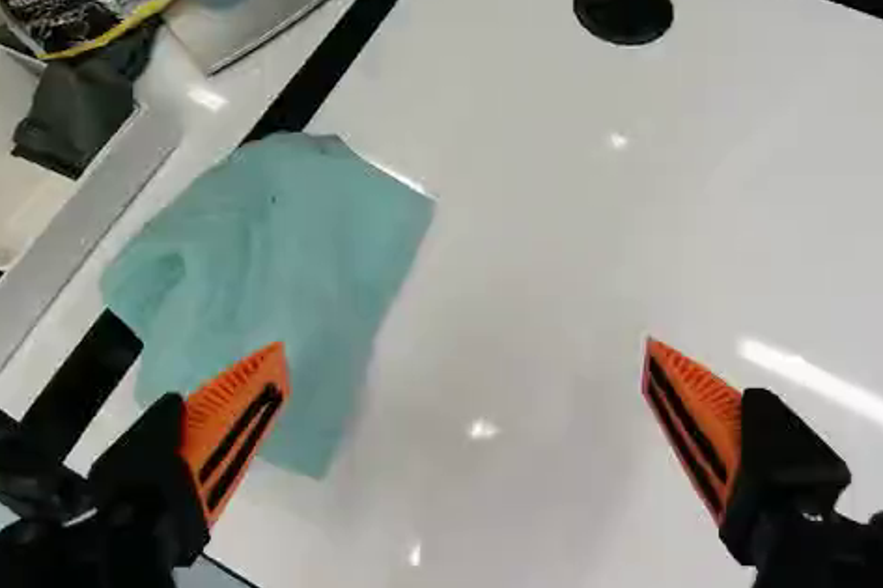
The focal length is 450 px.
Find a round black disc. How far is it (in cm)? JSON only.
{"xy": [622, 8], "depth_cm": 38.7}
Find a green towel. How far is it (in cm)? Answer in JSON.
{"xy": [286, 247], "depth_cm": 24.8}
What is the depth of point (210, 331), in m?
0.235
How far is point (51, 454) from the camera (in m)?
0.295
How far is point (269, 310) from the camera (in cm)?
23.8
